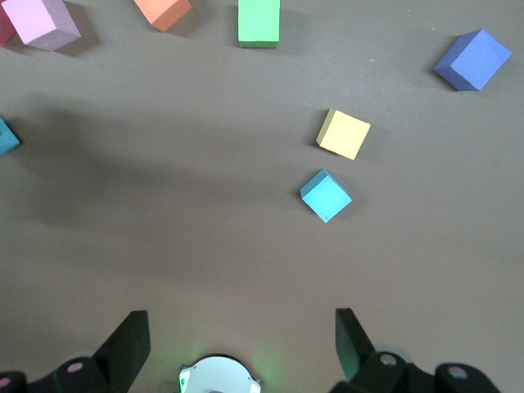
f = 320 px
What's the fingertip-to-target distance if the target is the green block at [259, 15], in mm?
about 433 millimetres
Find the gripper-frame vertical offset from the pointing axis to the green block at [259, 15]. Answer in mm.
286 millimetres up
